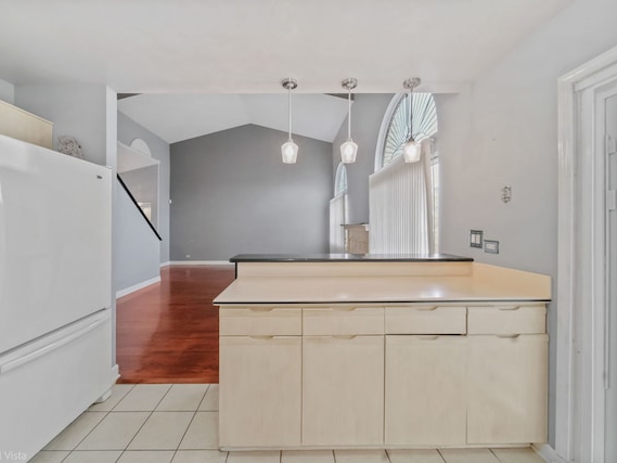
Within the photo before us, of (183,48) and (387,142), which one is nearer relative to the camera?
(183,48)

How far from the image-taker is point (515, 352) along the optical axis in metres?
1.60

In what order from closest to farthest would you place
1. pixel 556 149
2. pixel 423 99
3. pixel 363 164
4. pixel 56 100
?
pixel 556 149 < pixel 56 100 < pixel 423 99 < pixel 363 164

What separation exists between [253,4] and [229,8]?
4.8 inches

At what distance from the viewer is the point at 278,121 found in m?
8.25

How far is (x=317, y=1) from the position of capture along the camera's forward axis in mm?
1432

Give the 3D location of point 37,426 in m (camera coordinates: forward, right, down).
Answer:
(1.40, -1.33, 0.96)

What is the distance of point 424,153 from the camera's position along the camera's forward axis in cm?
255

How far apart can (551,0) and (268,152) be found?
7875 mm

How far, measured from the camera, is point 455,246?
7.93 ft

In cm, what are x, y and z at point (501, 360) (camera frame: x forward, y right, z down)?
(159, 100, 67)

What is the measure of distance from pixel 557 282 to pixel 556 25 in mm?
1273

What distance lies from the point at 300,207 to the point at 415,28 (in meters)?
7.31

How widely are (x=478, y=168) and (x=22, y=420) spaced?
294 cm

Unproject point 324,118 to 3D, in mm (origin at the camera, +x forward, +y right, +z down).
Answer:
(6990, 367, -2647)

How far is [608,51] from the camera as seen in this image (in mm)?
1245

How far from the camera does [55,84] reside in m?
2.14

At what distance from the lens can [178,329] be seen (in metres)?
3.35

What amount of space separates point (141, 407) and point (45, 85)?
2.44 metres

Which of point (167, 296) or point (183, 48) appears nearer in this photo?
point (183, 48)

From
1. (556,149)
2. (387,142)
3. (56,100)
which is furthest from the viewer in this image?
(387,142)

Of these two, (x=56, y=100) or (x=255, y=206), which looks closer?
(x=56, y=100)

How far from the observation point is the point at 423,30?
1.66 m
